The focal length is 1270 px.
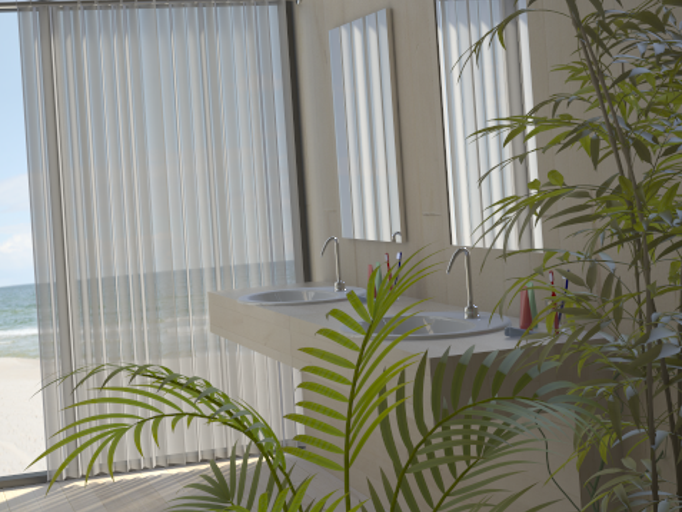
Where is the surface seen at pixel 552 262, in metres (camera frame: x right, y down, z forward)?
(0.61, 0.02, 3.68)

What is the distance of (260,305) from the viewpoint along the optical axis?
4.76 m

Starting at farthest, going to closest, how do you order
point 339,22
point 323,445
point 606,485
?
point 339,22, point 606,485, point 323,445

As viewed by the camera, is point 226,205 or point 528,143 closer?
point 528,143

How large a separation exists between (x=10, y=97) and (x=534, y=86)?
40.9 feet

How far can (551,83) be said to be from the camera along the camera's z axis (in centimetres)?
359

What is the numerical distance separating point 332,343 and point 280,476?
62.2 inches

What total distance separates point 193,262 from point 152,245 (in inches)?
8.5

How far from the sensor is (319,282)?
5603mm

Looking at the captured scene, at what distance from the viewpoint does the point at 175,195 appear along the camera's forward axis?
551 cm

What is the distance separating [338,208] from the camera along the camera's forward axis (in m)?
5.40

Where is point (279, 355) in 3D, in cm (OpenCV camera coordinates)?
(-22, 35, 451)

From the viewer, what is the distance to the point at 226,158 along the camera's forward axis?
18.4ft

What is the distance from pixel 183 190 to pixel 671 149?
371cm

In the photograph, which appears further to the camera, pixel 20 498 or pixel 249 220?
pixel 249 220

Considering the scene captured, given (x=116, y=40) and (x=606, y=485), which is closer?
(x=606, y=485)

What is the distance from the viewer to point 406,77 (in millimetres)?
4569

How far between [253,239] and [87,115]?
0.92m

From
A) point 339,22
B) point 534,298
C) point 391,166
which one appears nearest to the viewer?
point 534,298

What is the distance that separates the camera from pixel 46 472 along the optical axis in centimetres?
553

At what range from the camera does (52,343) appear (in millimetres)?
5345

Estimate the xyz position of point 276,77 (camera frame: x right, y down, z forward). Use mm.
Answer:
(-291, -805, 5674)

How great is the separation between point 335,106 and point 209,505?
129 inches
